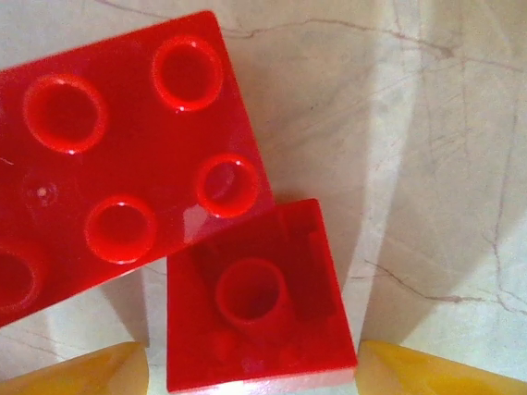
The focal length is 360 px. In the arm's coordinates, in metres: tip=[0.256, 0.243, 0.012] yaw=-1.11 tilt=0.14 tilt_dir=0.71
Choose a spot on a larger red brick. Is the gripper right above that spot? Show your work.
Larger red brick: pixel (94, 177)
Going straight down, the gripper lands at: (252, 357)
Gap right in the picture ≈ -0.020 m
Gap up in the picture ≈ 0.054 m
Picture right, in the arm's axes = (cos(yaw), sin(yaw)) = (cos(-1.11), sin(-1.11)) = (0.445, -0.896)
Picture up, in the arm's axes = (-sin(yaw), cos(yaw)) = (0.896, 0.445)
Move = gap right · picture right + gap up · picture up = -0.020 · (0.445, -0.896) + 0.054 · (0.896, 0.445) = (0.039, 0.042) m
New position = tip + move = (0.256, 0.243) + (0.039, 0.042) = (0.295, 0.285) m
Length of the move = √(0.039² + 0.042²) = 0.057 m
Lined up (within 0.02 m)? 0.057 ≥ 0.02, so no
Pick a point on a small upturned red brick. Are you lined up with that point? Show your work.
Small upturned red brick: pixel (255, 296)
Going straight down, the gripper lands at: (252, 357)
Gap right in the picture ≈ 0.001 m
Gap up in the picture ≈ 0.030 m
Picture right, in the arm's axes = (cos(yaw), sin(yaw)) = (cos(-1.11), sin(-1.11)) = (0.445, -0.896)
Picture up, in the arm's axes = (-sin(yaw), cos(yaw)) = (0.896, 0.445)
Move = gap right · picture right + gap up · picture up = 0.001 · (0.445, -0.896) + 0.030 · (0.896, 0.445) = (0.027, 0.012) m
New position = tip + move = (0.256, 0.243) + (0.027, 0.012) = (0.283, 0.255) m
Length of the move = √(0.027² + 0.012²) = 0.030 m
Lined up (within 0.02 m)? 0.030 ≥ 0.02, so no
